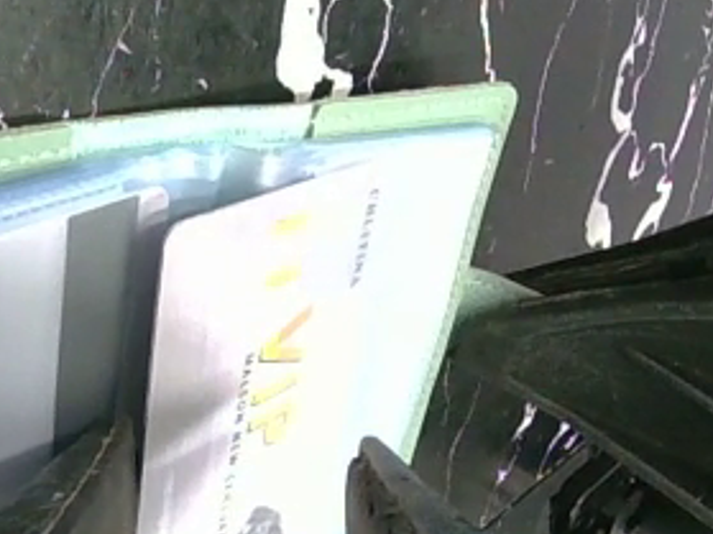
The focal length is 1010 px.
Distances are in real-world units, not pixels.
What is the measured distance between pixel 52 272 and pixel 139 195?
0.016m

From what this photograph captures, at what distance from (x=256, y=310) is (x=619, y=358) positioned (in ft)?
0.318

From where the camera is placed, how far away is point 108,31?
124 mm

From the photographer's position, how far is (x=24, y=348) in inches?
4.74

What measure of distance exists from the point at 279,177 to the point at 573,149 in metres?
0.130

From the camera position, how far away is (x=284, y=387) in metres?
0.170

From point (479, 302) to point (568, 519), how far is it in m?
0.205

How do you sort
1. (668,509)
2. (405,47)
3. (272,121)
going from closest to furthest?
1. (272,121)
2. (405,47)
3. (668,509)

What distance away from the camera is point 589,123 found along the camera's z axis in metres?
0.260

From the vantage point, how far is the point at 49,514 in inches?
4.08

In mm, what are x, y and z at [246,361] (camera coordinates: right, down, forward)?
(-17, 15, 157)

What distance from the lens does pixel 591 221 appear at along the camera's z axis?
0.291 meters

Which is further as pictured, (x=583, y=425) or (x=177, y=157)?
(x=583, y=425)

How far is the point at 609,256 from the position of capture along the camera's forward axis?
22.7 centimetres

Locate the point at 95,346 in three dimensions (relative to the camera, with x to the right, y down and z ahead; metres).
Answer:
(-0.035, 0.011, 0.131)

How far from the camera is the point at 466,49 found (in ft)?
0.645

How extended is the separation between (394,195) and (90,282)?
0.209 feet

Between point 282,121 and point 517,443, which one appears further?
point 517,443

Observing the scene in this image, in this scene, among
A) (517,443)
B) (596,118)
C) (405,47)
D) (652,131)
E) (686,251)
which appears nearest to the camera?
(405,47)

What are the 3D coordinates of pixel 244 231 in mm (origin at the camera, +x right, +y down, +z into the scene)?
(-16, -5, 143)

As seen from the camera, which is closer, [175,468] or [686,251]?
[175,468]

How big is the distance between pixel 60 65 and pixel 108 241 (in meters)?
0.022

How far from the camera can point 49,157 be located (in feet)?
0.396
